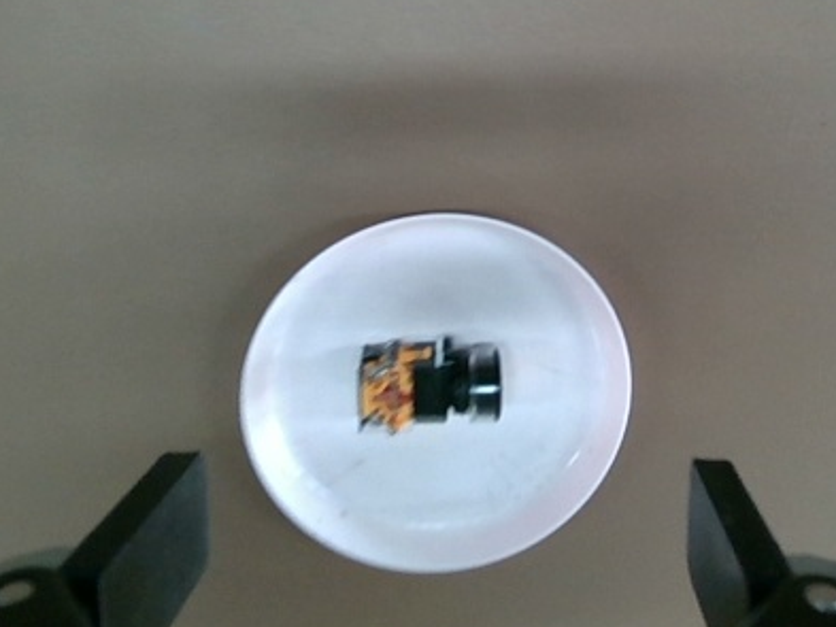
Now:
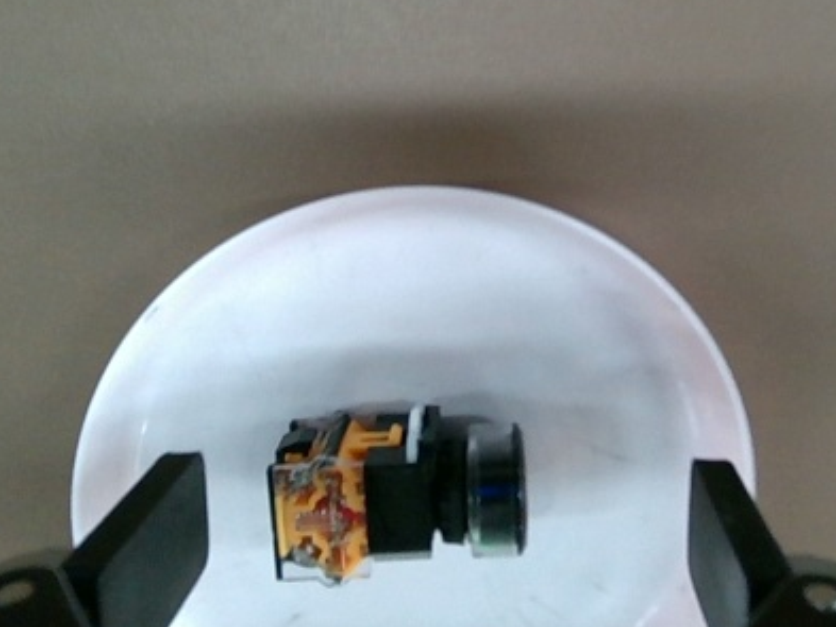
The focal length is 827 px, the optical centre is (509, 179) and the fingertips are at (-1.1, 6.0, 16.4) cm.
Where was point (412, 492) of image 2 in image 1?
[438, 384]
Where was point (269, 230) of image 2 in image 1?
[358, 237]
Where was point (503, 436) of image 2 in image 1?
[489, 355]
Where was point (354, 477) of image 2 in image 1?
[405, 374]
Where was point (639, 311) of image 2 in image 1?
[570, 288]
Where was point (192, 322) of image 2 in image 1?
[309, 286]
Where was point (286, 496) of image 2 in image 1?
[368, 383]
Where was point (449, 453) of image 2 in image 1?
[459, 364]
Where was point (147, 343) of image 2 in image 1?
[288, 298]
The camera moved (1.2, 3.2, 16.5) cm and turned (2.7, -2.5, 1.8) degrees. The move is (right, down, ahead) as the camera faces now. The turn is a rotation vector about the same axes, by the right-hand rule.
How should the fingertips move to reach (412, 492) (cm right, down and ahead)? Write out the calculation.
In image 1: (438, 384)
Lens distortion: small
Without the rotation = (438, 384) rotated by (-2.7, 2.5, -1.8) degrees = (481, 427)
Parallax in x = 481 − 412 = 69 px
Pixels from centre = 481 − 509 = -28 px
Depth = (focal length × move right − pixels from centre × move ahead) / parallax = (827 × 1.2 − (-28) × 16.5) / 69 = (992.4 − (-462)) / 69 = 1454.4 / 69 = 21.1 cm
Right of the camera = (x − centre x) × depth / focal length = (412 − 509) × 21.1 / 827 = -2.5 cm
Down from the camera = (y − centre y) × depth / focal length = (492 − 179) × 21.1 / 827 = 8.0 cm
From the fingertips = (right, down, depth) − fingertips = (-2.5, 8.0, 21.1) − (-1.1, 6.0, 16.4) = (-1.4, 2.0, 4.7) cm
If I closed now, would that point be between the fingertips? no
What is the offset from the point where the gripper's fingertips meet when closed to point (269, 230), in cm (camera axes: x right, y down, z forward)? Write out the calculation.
In image 1: (358, 237)
Lens distortion: small
Without the rotation = (358, 237) rotated by (-2.7, 2.5, -1.8) degrees = (397, 280)
Parallax in x = 397 − 269 = 128 px
Pixels from centre = 397 − 509 = -112 px
Depth = (focal length × move right − pixels from centre × move ahead) / parallax = (827 × 1.2 − (-112) × 16.5) / 128 = (992.4 − (-1848)) / 128 = 2840.4 / 128 = 22.2 cm
Right of the camera = (x − centre x) × depth / focal length = (269 − 509) × 22.2 / 827 = -6.4 cm
Down from the camera = (y − centre y) × depth / focal length = (230 − 179) × 22.2 / 827 = 1.4 cm
From the fingertips = (right, down, depth) − fingertips = (-6.4, 1.4, 22.2) − (-1.1, 6.0, 16.4) = (-5.3, -4.6, 5.8) cm
If I closed now, would that point be between the fingertips? no
